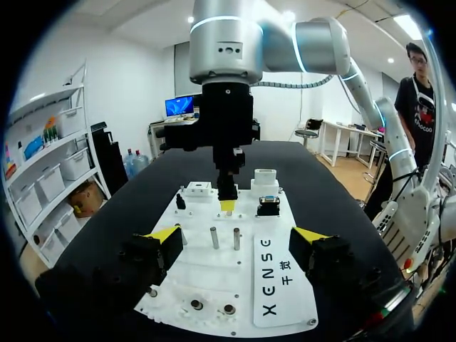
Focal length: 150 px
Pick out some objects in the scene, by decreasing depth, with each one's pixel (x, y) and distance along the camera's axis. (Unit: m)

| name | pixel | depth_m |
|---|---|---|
| computer monitor | [181, 105] | 2.649 |
| white desk | [154, 143] | 2.503 |
| white socket block | [194, 189] | 0.322 |
| white socket block | [262, 177] | 0.305 |
| metal peg | [213, 231] | 0.181 |
| metal peg | [236, 231] | 0.177 |

